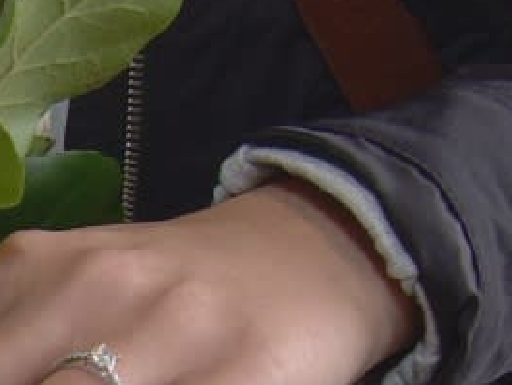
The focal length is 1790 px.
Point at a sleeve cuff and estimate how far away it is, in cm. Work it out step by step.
Location: (381, 238)
Edges: (279, 149), (431, 378)
Span in the image = sqrt((431 - 279)**2 + (378 - 149)**2) = 275 px
True span ~ 7.7 cm
Depth = focal length * true span / span in the image = 1790 * 7.7 / 275 = 50.1 cm
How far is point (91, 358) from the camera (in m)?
0.45
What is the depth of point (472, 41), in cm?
66.9
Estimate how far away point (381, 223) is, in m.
0.49
